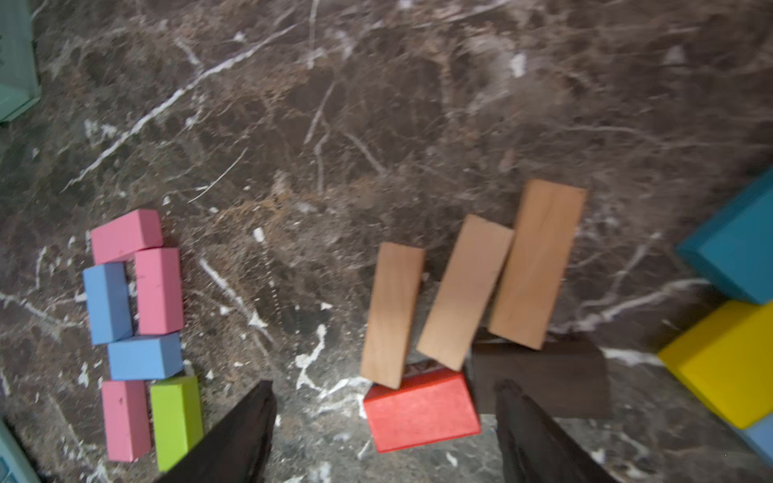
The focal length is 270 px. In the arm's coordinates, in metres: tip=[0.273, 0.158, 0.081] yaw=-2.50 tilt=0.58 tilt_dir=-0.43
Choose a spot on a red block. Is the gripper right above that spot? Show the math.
Red block: pixel (419, 413)
Spot straight below the gripper: (416, 345)
Error right in the image ≈ 0.001 m
Error up in the image ≈ -0.033 m
Image right, in the arm's axes = (cos(yaw), sin(yaw)) = (cos(-2.50), sin(-2.50)) = (-0.801, -0.598)
Image up, in the arm's axes = (-sin(yaw), cos(yaw)) = (0.598, -0.801)
Move = error right × image right + error up × image up = 0.001 × (-0.801, -0.598) + (-0.033) × (0.598, -0.801) = (-0.021, 0.026) m
Goal = tip + move = (0.273, 0.158) + (-0.021, 0.026) = (0.252, 0.184) m
Length of the move = √((-0.021)² + 0.026²) = 0.033 m
Lined up (within 0.02 m)? 0.033 ≥ 0.02, so no
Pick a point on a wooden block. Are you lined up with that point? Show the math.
Wooden block: pixel (392, 313)
Spot straight below the gripper: (416, 345)
Error right in the image ≈ -0.014 m
Error up in the image ≈ 0.017 m
Image right, in the arm's axes = (cos(yaw), sin(yaw)) = (cos(-2.50), sin(-2.50)) = (-0.801, -0.598)
Image up, in the arm's axes = (-sin(yaw), cos(yaw)) = (0.598, -0.801)
Move = error right × image right + error up × image up = -0.014 × (-0.801, -0.598) + 0.017 × (0.598, -0.801) = (0.021, -0.005) m
Goal = tip + move = (0.273, 0.158) + (0.021, -0.005) = (0.294, 0.153) m
Length of the move = √(0.021² + (-0.005)²) = 0.022 m
Lined up (within 0.02 m)? 0.022 ≥ 0.02, so no
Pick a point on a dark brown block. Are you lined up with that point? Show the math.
Dark brown block: pixel (556, 381)
Spot straight below the gripper: (416, 345)
Error right in the image ≈ 0.067 m
Error up in the image ≈ -0.009 m
Image right, in the arm's axes = (cos(yaw), sin(yaw)) = (cos(-2.50), sin(-2.50)) = (-0.801, -0.598)
Image up, in the arm's axes = (-sin(yaw), cos(yaw)) = (0.598, -0.801)
Move = error right × image right + error up × image up = 0.067 × (-0.801, -0.598) + (-0.009) × (0.598, -0.801) = (-0.059, -0.033) m
Goal = tip + move = (0.273, 0.158) + (-0.059, -0.033) = (0.214, 0.125) m
Length of the move = √((-0.059)² + (-0.033)²) = 0.068 m
Lined up (within 0.02 m)? 0.068 ≥ 0.02, so no
